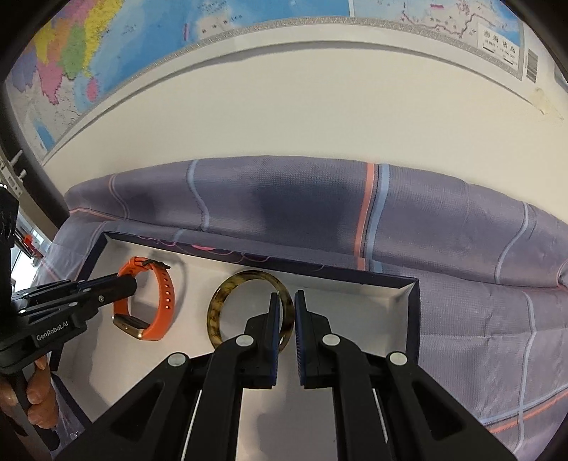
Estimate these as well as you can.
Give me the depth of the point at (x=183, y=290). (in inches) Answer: 6.2 inches.
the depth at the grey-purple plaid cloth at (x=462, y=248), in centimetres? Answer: 15.5 centimetres.
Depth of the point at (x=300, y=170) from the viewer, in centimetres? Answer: 16.5 centimetres.
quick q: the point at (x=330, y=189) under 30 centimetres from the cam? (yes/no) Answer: Yes.
